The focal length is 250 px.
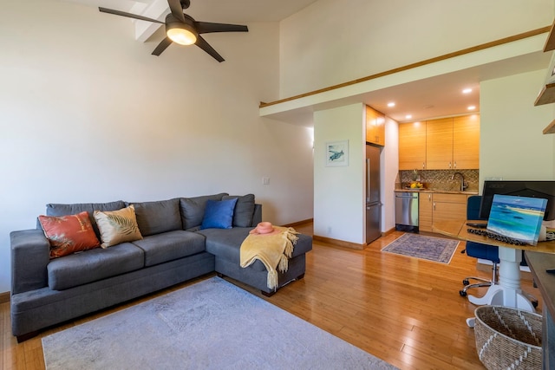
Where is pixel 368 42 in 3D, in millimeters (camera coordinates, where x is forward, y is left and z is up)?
(4191, -1529, 2399)

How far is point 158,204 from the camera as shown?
11.0ft

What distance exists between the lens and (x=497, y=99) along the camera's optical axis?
3043 mm

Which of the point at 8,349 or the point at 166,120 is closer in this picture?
the point at 8,349

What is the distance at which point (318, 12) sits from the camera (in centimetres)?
477

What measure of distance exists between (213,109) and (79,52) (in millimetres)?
1853

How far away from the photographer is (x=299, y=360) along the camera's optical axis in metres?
1.69

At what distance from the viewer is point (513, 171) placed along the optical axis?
9.77 feet

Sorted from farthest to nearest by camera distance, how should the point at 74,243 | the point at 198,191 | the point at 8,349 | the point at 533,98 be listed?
the point at 198,191
the point at 533,98
the point at 74,243
the point at 8,349

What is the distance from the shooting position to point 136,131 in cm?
338

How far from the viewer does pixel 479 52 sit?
260cm

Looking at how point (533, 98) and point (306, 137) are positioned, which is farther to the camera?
point (306, 137)

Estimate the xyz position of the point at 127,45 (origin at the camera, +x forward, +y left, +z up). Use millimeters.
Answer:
(3258, 1961, 1830)

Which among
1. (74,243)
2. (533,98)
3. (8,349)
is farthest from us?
(533,98)

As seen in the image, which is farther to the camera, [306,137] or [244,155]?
[306,137]

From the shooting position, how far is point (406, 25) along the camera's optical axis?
3818mm

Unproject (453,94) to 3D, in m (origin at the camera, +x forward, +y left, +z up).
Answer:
(3.55, -2.51, 1.30)

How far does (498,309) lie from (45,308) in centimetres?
346

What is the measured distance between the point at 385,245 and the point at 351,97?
2.55 meters

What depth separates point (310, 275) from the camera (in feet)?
10.2

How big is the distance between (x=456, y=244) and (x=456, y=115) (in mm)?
2492

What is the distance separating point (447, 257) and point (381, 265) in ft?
3.56

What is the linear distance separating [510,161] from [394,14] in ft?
9.04
